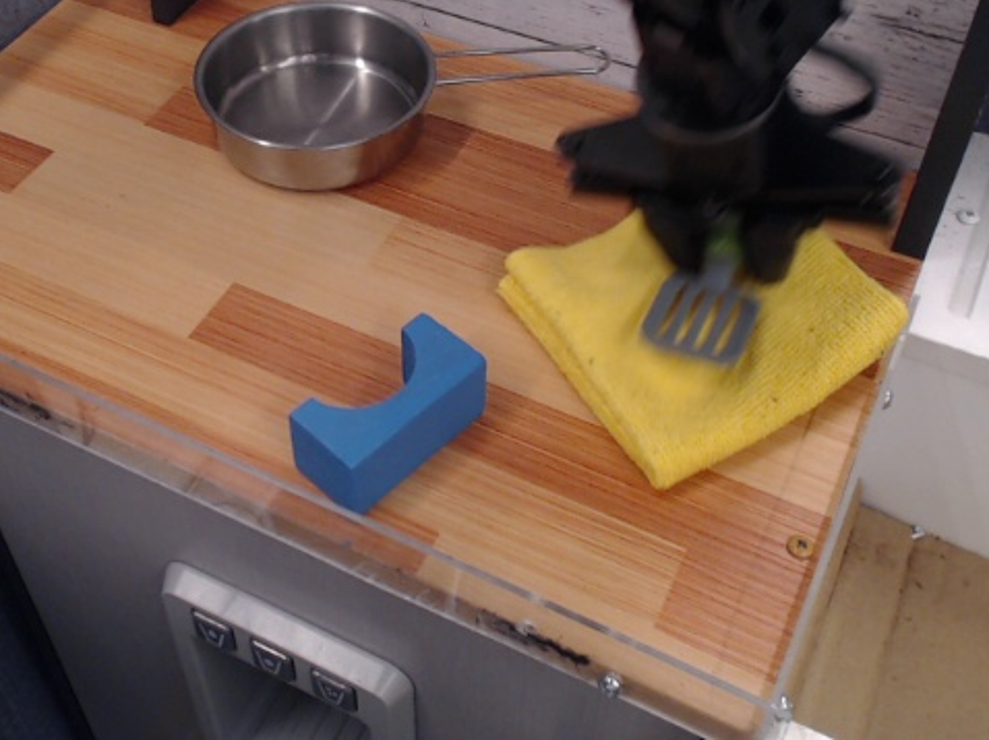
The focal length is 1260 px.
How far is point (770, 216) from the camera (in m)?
0.394
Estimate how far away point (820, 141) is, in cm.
38.4
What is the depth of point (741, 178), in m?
0.378
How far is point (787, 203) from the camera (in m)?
0.393
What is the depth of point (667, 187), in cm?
40.7
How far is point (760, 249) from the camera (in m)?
0.410
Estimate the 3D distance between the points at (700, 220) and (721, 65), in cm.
13.3
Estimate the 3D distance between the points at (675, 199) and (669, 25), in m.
0.097
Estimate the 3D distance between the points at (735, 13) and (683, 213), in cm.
12.7
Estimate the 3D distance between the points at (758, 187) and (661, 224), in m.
0.040
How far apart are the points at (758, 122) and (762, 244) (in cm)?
7.3
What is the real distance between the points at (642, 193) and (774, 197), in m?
0.042
